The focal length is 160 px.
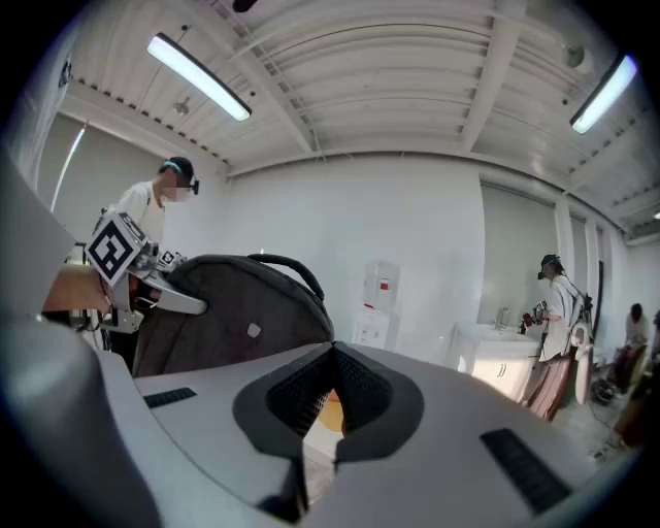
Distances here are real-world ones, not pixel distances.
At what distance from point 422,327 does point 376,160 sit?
6.570 feet

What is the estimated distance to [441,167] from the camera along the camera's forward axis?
145.2 centimetres

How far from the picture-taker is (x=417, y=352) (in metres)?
1.40

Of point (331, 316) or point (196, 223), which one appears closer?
point (331, 316)

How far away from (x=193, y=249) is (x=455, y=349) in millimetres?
3840

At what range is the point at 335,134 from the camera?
1.61 meters

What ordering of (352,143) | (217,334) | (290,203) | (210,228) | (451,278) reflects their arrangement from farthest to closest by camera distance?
(210,228) > (290,203) > (352,143) > (451,278) > (217,334)

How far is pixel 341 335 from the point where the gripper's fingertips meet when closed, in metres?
1.72

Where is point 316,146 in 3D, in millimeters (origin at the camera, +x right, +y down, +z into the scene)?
(-249, -1535, 1745)

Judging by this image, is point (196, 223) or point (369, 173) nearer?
point (369, 173)

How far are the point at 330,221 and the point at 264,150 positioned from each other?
1616 millimetres

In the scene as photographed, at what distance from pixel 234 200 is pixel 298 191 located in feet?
4.62

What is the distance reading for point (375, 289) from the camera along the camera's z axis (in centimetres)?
133.8

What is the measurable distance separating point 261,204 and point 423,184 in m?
2.25

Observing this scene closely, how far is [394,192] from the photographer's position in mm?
1616

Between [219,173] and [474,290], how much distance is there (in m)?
4.13

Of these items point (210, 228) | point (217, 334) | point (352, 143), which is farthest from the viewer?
point (210, 228)

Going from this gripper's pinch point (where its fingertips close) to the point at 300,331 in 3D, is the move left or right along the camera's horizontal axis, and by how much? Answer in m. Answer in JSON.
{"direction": "left", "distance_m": 0.048}

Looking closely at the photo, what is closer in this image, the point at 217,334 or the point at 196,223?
the point at 217,334

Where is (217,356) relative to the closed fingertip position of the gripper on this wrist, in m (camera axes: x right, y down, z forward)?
(-0.180, 0.093, 0.084)

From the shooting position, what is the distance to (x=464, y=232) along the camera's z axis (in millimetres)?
1351

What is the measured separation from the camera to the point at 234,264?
20.7 centimetres

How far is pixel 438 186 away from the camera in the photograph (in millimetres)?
1461

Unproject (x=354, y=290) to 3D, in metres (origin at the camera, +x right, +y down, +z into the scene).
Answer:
(0.206, 0.280, 1.662)

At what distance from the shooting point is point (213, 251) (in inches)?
96.76

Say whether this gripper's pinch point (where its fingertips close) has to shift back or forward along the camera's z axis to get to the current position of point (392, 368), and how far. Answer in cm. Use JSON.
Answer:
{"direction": "back", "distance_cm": 3.5}

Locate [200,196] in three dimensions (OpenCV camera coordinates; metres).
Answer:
(-2.261, -1.144, 2.015)
